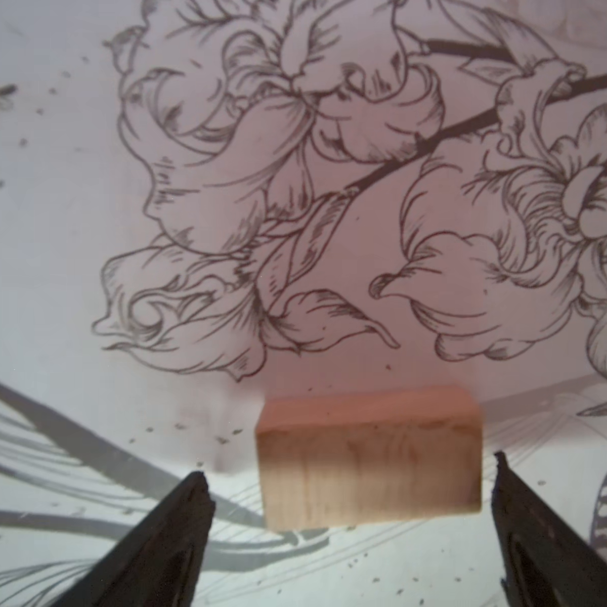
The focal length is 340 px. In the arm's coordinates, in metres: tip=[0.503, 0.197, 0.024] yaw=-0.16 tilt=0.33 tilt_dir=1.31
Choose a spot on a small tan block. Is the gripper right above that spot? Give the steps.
Small tan block: pixel (376, 456)
Going straight down, the gripper lands at: (352, 491)
Error right in the picture: about 0.006 m
Error up in the picture: about 0.012 m
Picture right, in the arm's axes = (cos(yaw), sin(yaw)) = (cos(-0.16), sin(-0.16)) = (0.987, -0.159)
Picture up, in the arm's axes = (-sin(yaw), cos(yaw)) = (0.159, 0.987)
Move = error right * picture right + error up * picture up = 0.006 * (0.987, -0.159) + 0.012 * (0.159, 0.987) = (0.008, 0.011) m
Goal = tip + move = (0.503, 0.197) + (0.008, 0.011) = (0.511, 0.208) m
Length of the move = sqrt(0.008^2 + 0.011^2) = 0.014 m
Lined up (within 0.02 m)? 0.014 < 0.02, so yes
